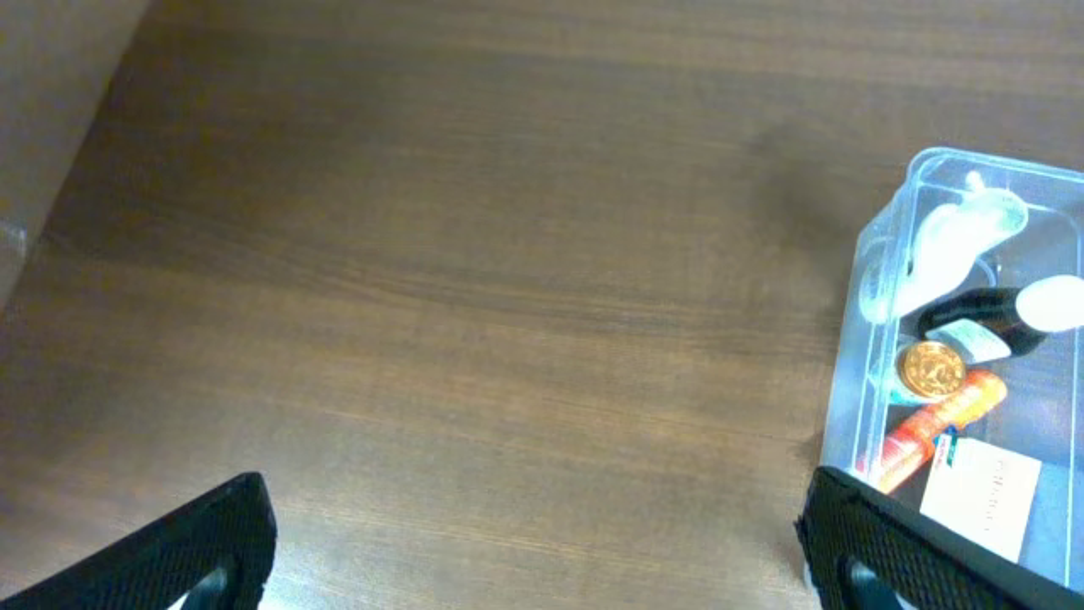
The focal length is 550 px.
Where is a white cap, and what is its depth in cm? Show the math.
Position in the image: (1052, 299)
Edges: (1050, 277), (1050, 331)
Size in the image = 331 - 277 = 54 px
Actual size ≈ 3.3 cm
Distance = focal length * actual size / size in the image = 550 * 3.3 / 54 = 33.6 cm
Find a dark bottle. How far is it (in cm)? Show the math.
Position in the image: (991, 322)
Edges: (997, 288), (1009, 357)
Size in the image = sqrt((1009 - 997)^2 + (357 - 288)^2) = 70 px
Actual size ≈ 4.6 cm
Distance = focal length * actual size / size in the image = 550 * 4.6 / 70 = 36.1 cm
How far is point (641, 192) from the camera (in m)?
0.489
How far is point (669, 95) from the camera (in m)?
0.517
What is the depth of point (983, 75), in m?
0.495
